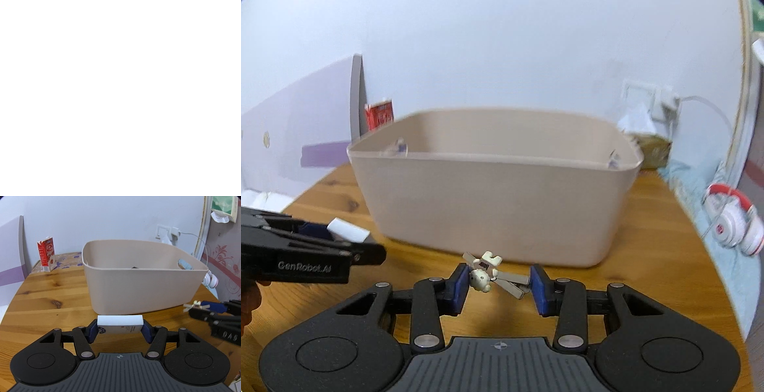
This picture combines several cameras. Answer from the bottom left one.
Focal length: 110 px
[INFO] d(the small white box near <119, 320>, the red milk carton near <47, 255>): 38.1 centimeters
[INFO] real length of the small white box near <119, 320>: 5.6 centimeters
